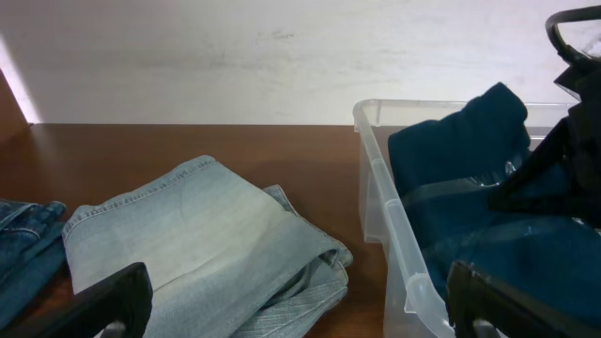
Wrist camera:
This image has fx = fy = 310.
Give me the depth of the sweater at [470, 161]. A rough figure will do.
25 cm
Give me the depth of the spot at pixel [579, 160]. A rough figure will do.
18 cm
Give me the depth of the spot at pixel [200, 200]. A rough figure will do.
34 cm
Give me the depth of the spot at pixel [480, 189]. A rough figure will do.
25 cm
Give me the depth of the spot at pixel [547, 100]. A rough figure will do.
59 cm
